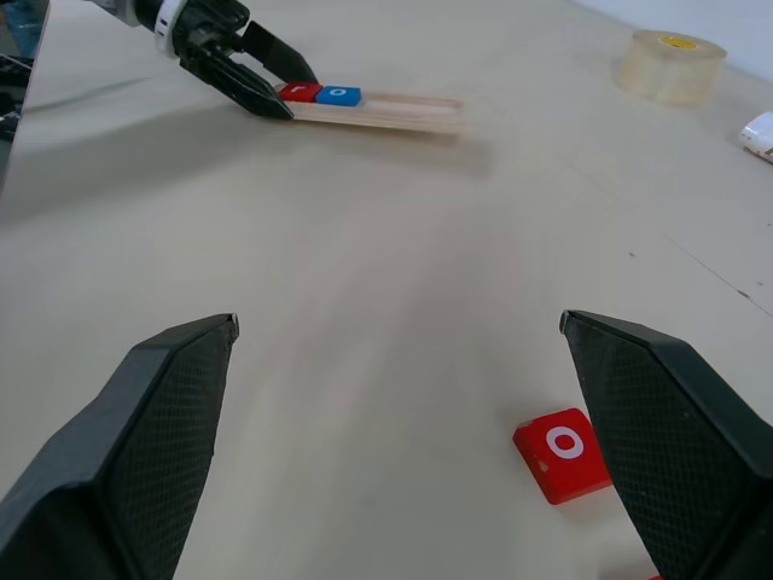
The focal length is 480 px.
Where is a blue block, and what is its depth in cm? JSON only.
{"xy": [331, 96], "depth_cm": 39.7}
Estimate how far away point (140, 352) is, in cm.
7.3
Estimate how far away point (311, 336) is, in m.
0.24
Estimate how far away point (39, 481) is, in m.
0.05
